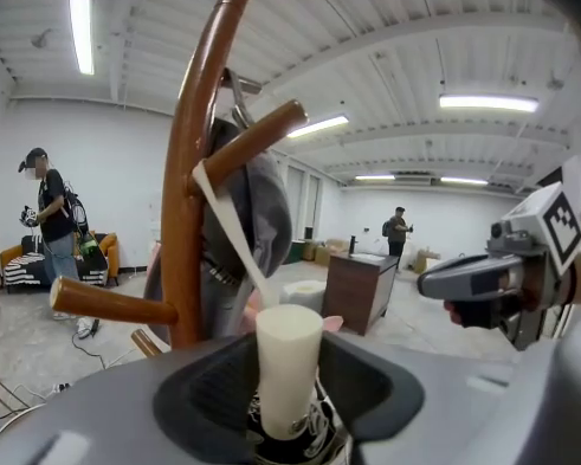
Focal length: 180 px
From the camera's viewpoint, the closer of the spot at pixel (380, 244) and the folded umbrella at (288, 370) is the folded umbrella at (288, 370).
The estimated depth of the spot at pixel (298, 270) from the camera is 12 feet.
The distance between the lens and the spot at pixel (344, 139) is 11 feet.
